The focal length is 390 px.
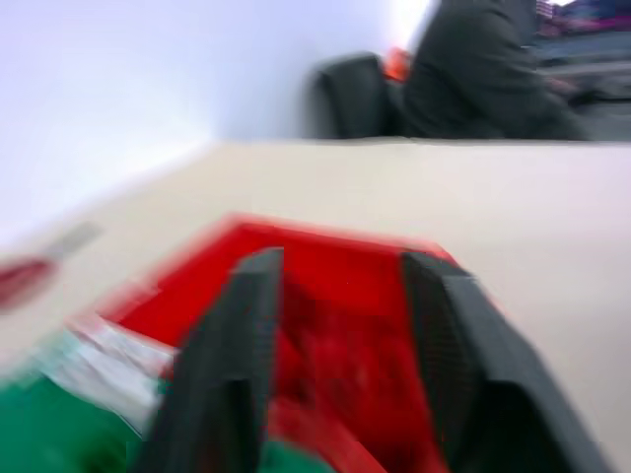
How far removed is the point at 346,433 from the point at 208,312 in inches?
3.05

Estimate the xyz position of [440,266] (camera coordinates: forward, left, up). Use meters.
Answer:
(0.086, -0.028, -0.006)

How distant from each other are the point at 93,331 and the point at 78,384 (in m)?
0.024

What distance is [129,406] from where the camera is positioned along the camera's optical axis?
16.5 cm

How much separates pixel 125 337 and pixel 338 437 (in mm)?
115

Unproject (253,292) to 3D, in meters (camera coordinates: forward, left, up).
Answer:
(0.076, 0.012, -0.011)

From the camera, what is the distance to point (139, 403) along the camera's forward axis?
0.539ft

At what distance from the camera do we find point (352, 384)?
0.189 m

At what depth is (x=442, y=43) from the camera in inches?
34.78

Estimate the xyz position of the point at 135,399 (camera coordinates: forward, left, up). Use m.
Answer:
(0.165, 0.077, -0.070)

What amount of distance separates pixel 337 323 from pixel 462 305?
0.171m

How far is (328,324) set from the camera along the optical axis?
0.235 metres

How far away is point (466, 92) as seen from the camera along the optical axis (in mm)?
890

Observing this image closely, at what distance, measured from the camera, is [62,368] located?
0.169m

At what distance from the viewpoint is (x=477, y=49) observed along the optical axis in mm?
847

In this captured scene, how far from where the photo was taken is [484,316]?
0.221 ft

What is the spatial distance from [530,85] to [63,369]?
959mm
